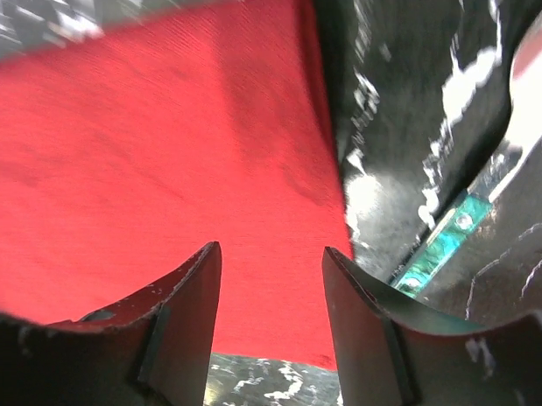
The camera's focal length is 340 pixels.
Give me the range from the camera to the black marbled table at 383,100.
about 14.7 centimeters

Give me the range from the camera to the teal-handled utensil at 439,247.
about 16.4 centimeters

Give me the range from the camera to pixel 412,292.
about 18.5 centimeters

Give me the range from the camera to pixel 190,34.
about 15.5 centimeters

